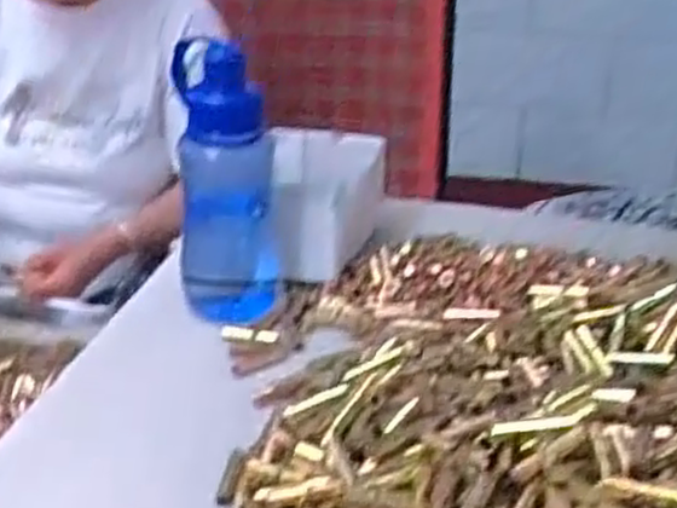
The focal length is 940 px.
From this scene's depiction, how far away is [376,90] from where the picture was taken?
1.692 metres

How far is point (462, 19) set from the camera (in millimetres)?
1582

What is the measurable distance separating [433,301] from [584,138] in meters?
0.904

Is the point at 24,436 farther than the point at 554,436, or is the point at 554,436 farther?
the point at 24,436

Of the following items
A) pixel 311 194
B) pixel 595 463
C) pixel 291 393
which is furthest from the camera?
pixel 311 194

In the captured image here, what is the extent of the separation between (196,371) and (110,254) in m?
0.577

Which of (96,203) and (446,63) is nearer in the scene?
(96,203)

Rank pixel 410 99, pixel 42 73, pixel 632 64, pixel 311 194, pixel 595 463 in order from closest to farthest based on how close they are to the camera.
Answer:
pixel 595 463 → pixel 311 194 → pixel 42 73 → pixel 632 64 → pixel 410 99

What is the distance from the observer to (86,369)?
2.204 ft

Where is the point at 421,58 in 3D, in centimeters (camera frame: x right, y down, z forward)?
(14.3, -33.8, 163.9)

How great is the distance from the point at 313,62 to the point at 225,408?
115.0 centimetres

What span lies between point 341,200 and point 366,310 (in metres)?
0.091

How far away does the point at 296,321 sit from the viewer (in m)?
0.744

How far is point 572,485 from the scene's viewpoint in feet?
1.519

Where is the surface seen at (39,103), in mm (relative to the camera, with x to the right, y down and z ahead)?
(-402, -202, 1258)

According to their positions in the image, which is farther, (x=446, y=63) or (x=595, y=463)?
(x=446, y=63)

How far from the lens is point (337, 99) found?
172.1 cm

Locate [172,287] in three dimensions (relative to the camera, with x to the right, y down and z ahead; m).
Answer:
(-0.138, 0.028, 0.780)

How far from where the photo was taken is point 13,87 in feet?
4.117

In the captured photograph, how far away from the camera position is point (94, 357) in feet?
2.242

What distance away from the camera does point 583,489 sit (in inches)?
18.06

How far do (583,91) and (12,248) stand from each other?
0.925m

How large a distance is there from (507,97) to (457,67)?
0.324 feet
